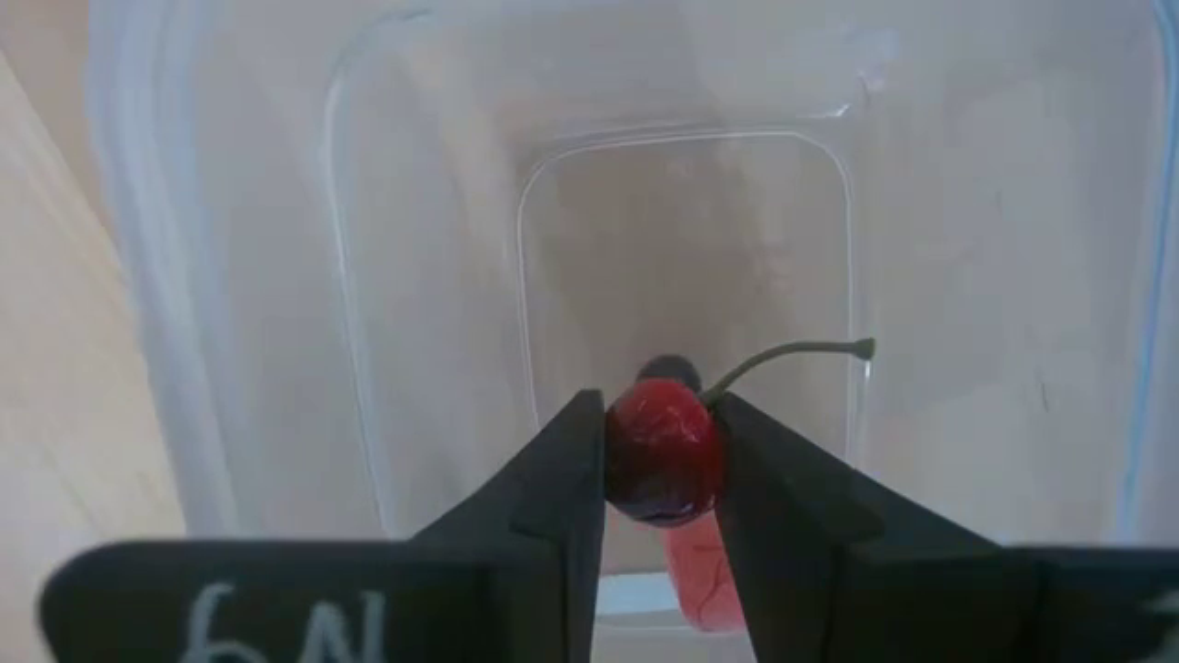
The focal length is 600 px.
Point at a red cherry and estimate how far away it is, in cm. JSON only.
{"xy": [658, 452], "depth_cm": 8.9}
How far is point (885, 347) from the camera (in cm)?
13.7
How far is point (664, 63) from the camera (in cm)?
12.3
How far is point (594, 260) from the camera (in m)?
0.134
